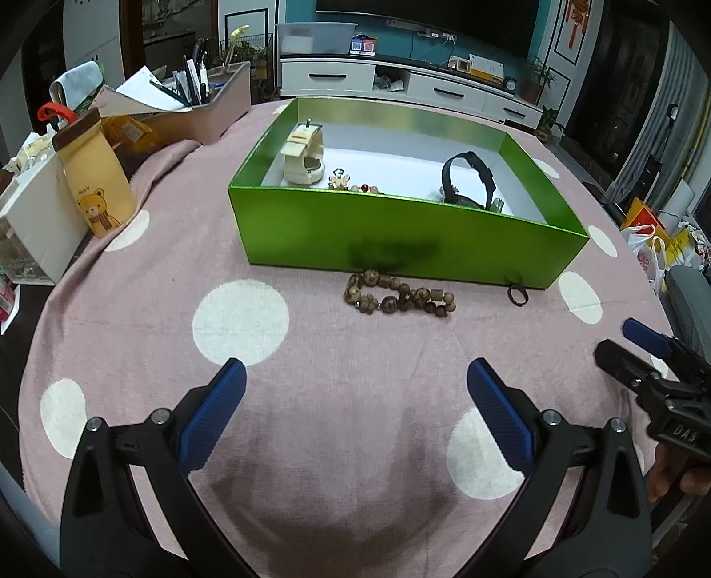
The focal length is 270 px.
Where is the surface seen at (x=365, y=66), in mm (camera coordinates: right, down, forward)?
(59, -1360, 1332)

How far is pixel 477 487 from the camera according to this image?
12.1cm

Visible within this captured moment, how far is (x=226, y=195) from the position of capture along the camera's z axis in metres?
0.256

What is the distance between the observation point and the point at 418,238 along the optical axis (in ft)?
0.580

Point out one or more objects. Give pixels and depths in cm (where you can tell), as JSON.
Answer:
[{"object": "white box", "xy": [31, 222]}, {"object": "brown bead bracelet", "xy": [400, 298]}, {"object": "pink bead bracelet", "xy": [360, 187]}, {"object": "cream watch", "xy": [305, 154]}, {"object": "black watch", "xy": [467, 178], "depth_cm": 31.8}, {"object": "green box", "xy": [400, 236], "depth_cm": 17.7}]

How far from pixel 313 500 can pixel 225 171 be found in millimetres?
334

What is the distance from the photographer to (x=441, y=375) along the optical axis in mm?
167

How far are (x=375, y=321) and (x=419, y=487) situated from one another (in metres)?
0.115

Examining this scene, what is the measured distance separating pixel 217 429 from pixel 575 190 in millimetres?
619

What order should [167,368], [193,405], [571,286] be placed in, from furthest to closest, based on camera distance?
[571,286], [167,368], [193,405]

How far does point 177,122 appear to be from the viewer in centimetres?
27.8

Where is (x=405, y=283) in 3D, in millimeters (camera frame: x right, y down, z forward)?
(37, 1, 201)

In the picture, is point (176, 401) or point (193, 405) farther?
point (176, 401)

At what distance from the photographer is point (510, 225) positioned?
0.530ft

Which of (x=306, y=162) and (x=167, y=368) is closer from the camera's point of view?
(x=167, y=368)

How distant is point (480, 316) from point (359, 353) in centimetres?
10.0

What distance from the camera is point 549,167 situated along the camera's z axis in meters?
0.423

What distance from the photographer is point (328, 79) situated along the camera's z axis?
138.4 centimetres
